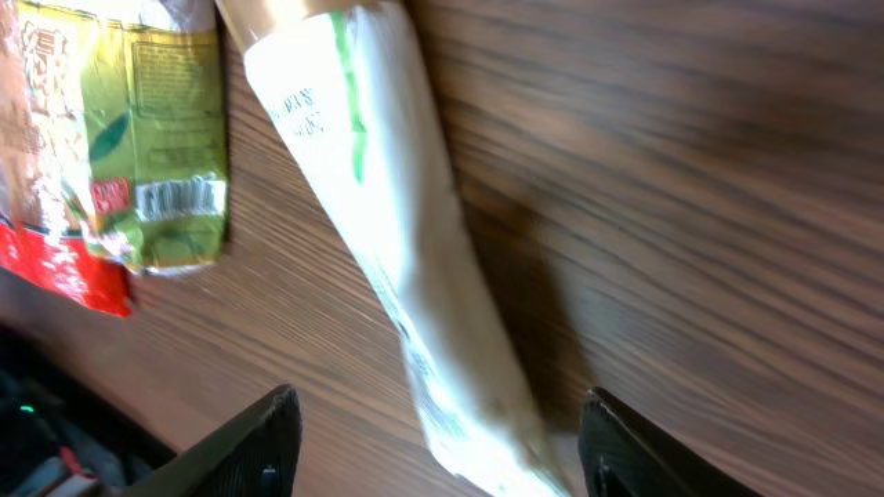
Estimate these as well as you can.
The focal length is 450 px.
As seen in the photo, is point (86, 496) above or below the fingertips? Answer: below
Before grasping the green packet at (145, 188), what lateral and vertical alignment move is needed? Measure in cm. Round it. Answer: left by 12 centimetres, up by 2 centimetres
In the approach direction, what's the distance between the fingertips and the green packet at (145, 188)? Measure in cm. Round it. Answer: 11 centimetres
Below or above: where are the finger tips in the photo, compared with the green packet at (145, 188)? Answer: below
